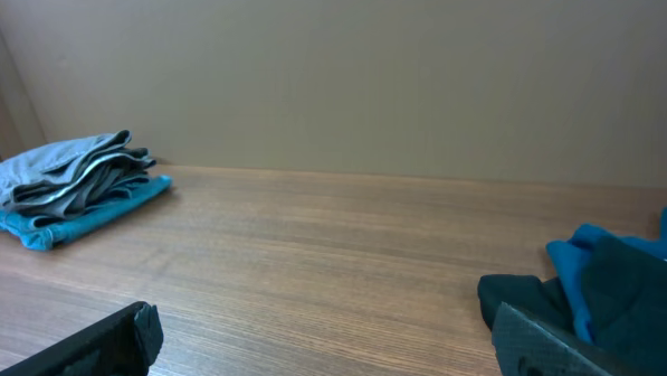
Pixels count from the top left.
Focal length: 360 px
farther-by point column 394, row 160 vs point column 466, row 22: 12.7 cm
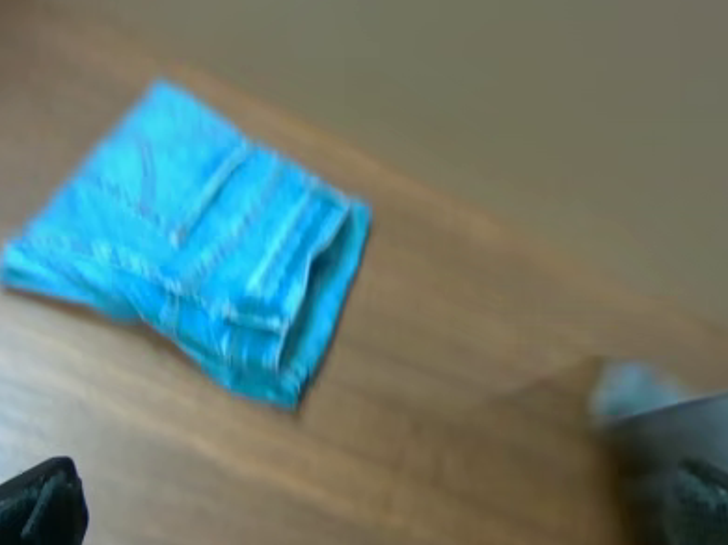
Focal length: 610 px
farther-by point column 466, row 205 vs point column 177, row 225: 19.9 cm
